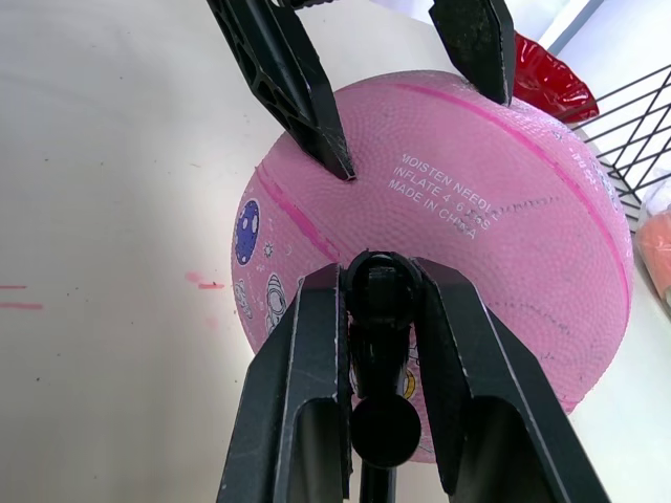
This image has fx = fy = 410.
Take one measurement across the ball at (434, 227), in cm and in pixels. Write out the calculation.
Actual span: about 13.1 cm
Edges: (244, 191), (632, 266)
Apparent span = sqrt((632 - 244)^2 + (266 - 191)^2) = 395 px
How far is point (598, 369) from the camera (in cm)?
11.3
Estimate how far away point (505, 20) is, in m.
0.14
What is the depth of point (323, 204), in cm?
12.5
